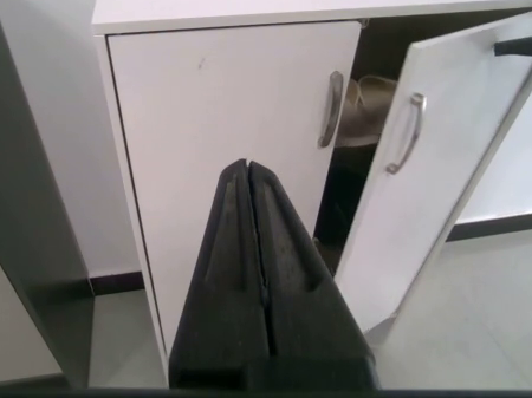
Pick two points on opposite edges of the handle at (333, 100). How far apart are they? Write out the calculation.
Physical size ≈ 9.3 cm
Edges: (325, 146), (339, 72)
Size in the image = sqrt((339 - 325)^2 + (146 - 72)^2) = 75 px
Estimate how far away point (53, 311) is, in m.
0.702
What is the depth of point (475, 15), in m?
0.444
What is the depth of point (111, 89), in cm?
39.6
